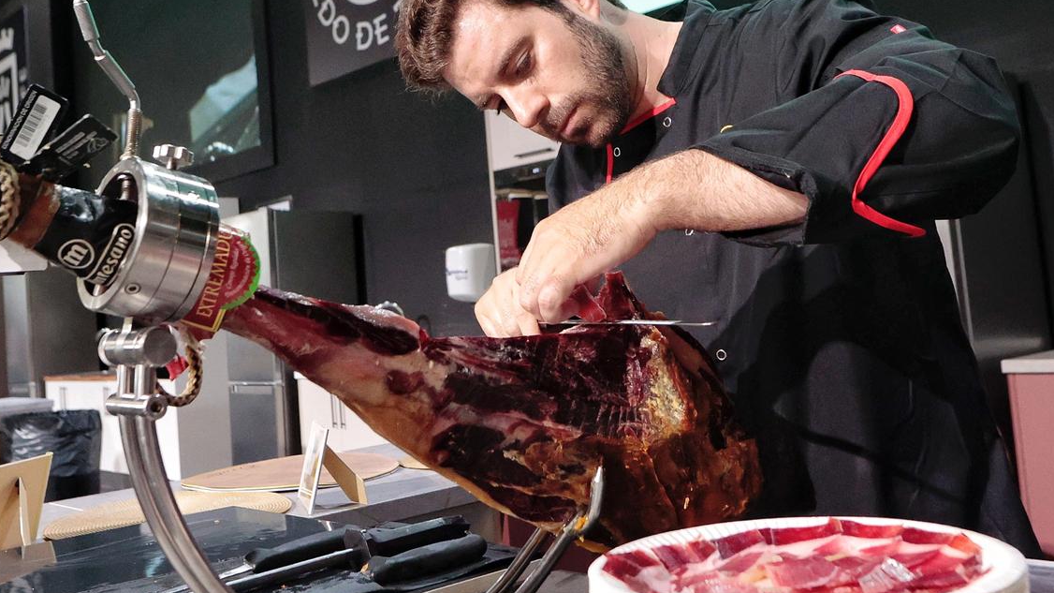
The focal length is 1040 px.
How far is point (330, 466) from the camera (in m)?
1.441
